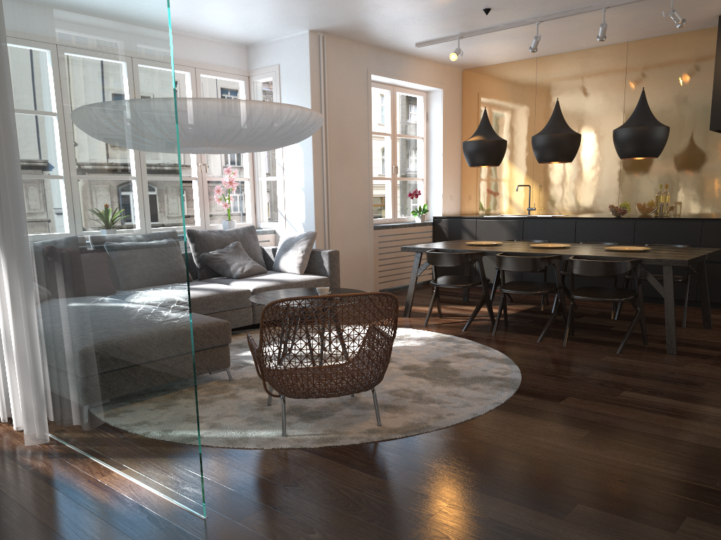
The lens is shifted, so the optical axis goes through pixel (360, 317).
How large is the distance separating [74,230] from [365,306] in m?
1.29

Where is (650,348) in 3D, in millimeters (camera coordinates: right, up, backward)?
(2160, -236, -4642)

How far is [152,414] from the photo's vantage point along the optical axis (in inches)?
94.8

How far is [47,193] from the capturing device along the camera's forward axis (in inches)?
107

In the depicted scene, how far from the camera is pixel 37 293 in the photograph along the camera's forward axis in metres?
2.95

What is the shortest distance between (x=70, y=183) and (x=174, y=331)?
0.87 m

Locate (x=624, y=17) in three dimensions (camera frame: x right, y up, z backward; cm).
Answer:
(253, 286, -595)

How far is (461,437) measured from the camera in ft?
9.83

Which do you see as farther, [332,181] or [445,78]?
[445,78]

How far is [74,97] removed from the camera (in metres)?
2.42

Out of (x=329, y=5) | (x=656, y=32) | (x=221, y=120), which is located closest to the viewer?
(x=221, y=120)

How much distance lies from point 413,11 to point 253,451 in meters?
4.47

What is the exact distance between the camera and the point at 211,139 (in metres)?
3.38

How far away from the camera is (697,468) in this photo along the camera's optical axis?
8.58 ft

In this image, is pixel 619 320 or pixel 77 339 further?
pixel 619 320

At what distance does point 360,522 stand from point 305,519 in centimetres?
20

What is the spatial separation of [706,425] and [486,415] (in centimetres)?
107

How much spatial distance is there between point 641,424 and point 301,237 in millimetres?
3753

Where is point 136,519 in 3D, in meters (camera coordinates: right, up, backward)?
(-0.82, -0.74, -2.28)

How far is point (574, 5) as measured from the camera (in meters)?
5.52

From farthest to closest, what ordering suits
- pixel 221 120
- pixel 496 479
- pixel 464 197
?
pixel 464 197 → pixel 221 120 → pixel 496 479

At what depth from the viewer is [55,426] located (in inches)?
120

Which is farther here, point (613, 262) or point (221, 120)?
point (613, 262)
